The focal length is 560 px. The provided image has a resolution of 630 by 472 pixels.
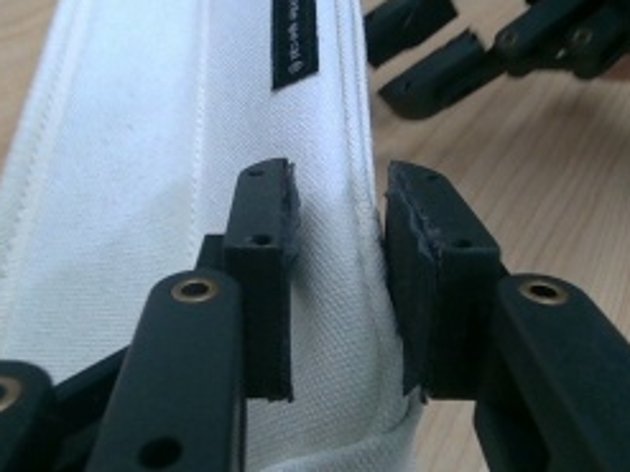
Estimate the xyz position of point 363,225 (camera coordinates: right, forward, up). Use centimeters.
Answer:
(1.0, 11.2, 0.2)

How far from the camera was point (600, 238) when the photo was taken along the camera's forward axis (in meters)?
0.237

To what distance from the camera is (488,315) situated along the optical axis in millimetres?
81

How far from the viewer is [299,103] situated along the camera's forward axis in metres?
0.152

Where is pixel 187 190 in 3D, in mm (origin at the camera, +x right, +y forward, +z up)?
(-43, 184, 15)

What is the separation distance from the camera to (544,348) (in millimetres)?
65

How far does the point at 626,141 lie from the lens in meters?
0.280

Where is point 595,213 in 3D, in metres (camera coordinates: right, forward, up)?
(0.123, 0.244, 0.010)

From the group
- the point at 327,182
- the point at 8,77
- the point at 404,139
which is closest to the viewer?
the point at 327,182

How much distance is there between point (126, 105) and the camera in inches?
7.59

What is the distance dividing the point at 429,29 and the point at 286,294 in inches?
6.55

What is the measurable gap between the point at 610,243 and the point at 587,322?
0.625 feet

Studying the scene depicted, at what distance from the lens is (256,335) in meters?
0.085

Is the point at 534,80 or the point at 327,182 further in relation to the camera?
the point at 534,80

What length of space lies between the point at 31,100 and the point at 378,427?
0.157 meters

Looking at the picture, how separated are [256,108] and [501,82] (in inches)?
6.16

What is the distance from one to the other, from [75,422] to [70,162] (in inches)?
5.14

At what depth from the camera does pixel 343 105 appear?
14.0cm

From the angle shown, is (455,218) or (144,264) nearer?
(455,218)

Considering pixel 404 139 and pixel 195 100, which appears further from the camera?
pixel 404 139

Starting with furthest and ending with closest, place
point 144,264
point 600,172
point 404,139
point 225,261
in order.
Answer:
point 600,172
point 404,139
point 144,264
point 225,261

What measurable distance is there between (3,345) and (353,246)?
0.096m

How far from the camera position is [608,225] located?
242mm
